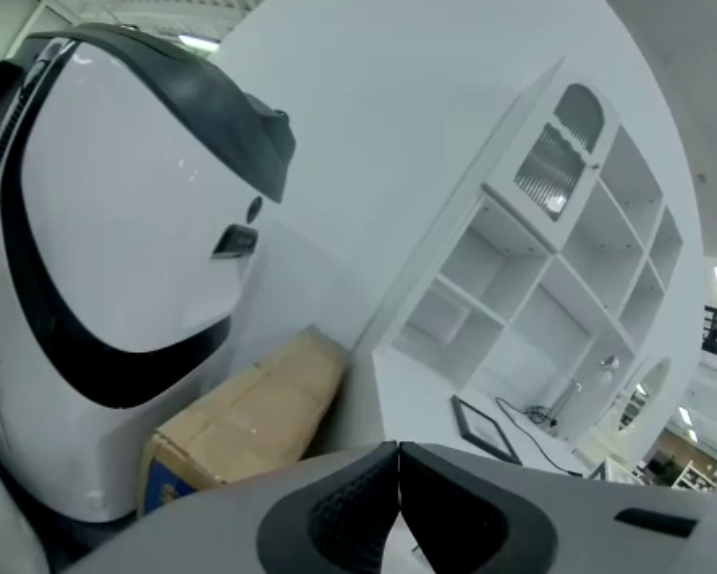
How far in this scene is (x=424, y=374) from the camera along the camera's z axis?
0.621 meters

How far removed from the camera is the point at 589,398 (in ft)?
2.249

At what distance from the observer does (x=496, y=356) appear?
2.731ft

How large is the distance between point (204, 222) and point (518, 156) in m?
0.701

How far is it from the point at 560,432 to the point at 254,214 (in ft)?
4.350

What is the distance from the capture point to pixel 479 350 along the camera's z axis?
2.075 feet

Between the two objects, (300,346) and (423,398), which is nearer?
(423,398)

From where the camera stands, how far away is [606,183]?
2.355 ft

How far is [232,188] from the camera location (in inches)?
13.68

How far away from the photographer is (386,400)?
379mm

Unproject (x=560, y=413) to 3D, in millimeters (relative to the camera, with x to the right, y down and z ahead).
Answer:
(867, 533, 750)

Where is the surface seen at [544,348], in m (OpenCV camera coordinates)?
(0.789, 0.247, 0.837)

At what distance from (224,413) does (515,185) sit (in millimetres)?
754

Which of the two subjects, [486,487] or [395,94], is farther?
[395,94]

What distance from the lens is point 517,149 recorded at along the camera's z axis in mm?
525

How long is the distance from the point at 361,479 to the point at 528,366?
1083mm

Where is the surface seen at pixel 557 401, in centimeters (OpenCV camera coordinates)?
(83.3, 47.2, 75.2)

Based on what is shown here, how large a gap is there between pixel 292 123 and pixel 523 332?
1.145m

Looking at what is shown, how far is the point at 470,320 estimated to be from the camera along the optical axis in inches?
30.33

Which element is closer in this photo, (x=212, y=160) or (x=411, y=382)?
(x=212, y=160)

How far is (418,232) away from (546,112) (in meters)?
0.541

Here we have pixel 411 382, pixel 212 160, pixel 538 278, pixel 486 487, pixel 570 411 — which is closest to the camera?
pixel 486 487

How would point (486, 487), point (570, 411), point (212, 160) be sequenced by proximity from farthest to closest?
1. point (570, 411)
2. point (212, 160)
3. point (486, 487)
